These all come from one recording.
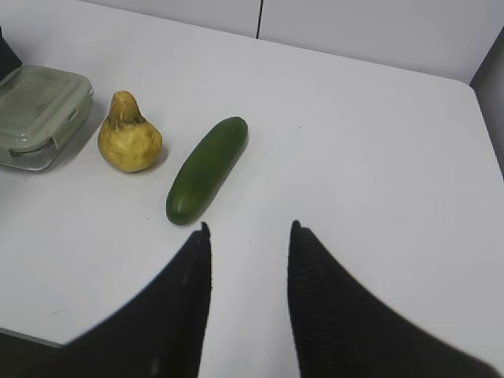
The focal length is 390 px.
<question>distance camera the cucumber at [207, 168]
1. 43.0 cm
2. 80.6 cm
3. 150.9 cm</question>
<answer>1.</answer>
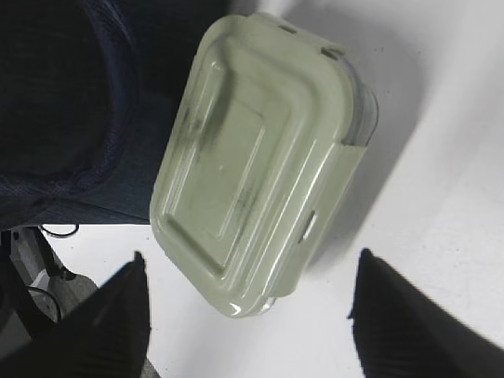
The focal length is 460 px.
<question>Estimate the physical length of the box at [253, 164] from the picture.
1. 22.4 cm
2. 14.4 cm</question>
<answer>2.</answer>
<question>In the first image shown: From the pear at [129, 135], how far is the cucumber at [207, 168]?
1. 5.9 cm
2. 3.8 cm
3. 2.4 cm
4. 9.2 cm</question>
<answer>4.</answer>
